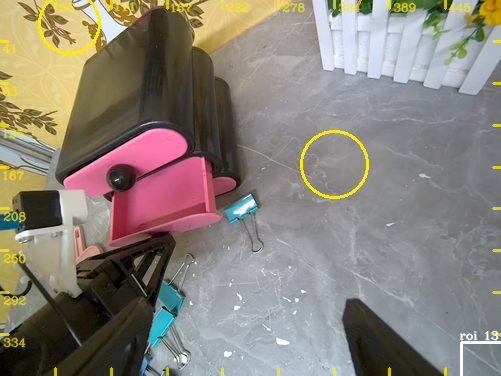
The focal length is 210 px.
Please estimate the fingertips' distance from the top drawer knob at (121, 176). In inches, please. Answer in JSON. {"estimate_in": 8.4}
